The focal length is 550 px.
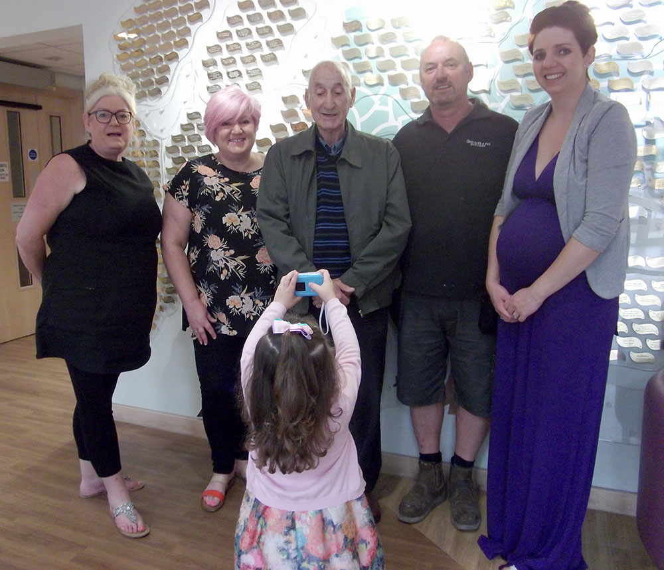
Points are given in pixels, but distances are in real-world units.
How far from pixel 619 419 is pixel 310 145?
158cm

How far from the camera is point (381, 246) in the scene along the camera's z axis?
75.0 inches

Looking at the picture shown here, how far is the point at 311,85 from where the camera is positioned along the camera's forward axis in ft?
6.38

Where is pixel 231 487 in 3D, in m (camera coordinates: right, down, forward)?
(-0.44, 0.88, 2.40)

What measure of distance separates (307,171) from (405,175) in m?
0.37

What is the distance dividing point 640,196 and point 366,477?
4.82 feet

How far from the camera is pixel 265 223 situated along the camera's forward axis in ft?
6.40

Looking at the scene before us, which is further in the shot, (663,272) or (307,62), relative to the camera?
(307,62)

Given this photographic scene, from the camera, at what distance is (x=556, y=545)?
1.77 meters

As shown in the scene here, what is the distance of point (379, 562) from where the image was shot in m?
1.48

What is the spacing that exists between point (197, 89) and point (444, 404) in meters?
1.85

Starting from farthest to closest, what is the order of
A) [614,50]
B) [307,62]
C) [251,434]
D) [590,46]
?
[307,62] > [614,50] > [590,46] > [251,434]

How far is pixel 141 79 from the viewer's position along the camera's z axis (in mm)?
2779

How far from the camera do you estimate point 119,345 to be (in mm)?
2021

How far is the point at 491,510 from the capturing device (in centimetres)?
195

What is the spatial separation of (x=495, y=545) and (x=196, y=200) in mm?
1662

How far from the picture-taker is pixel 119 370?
2.03 metres

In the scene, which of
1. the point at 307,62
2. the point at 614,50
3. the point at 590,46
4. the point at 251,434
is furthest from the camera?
the point at 307,62

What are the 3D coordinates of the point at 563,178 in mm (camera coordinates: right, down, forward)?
(670, -308, 1602)

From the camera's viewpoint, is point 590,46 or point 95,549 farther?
point 95,549

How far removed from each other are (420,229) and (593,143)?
0.65 m

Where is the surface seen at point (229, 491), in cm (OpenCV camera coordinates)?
(-44, 89, 238)

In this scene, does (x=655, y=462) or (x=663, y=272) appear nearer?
(x=655, y=462)
